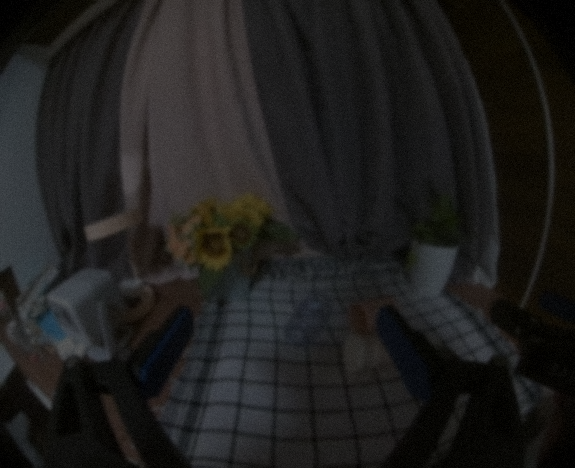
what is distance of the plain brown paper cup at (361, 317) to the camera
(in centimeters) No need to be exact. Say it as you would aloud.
Forty-four centimetres
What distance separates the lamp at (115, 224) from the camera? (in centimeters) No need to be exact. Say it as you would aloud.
Forty-two centimetres
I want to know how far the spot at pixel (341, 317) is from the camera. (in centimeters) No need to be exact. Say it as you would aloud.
Fifty centimetres
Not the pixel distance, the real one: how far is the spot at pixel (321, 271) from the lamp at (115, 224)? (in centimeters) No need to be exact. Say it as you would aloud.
Sixty centimetres
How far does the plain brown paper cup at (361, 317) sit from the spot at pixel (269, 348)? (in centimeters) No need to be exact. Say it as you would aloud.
Twenty centimetres
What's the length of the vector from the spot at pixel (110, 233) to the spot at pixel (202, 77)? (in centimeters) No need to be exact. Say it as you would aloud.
Forty-nine centimetres
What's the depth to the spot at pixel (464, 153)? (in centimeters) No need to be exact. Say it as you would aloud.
Forty-two centimetres
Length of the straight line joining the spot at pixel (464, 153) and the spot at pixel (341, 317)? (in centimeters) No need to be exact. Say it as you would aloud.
Fifty-seven centimetres
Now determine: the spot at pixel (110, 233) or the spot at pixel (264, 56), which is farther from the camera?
The spot at pixel (264, 56)
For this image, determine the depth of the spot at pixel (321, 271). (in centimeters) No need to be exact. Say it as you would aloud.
Sixty-eight centimetres
